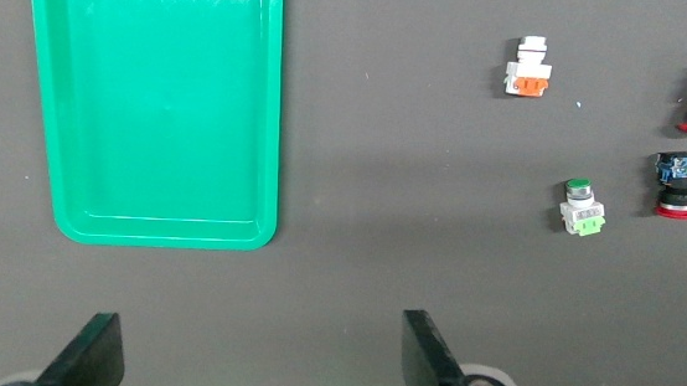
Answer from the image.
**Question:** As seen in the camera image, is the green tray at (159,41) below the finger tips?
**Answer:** no

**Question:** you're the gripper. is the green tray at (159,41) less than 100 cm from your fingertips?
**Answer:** yes

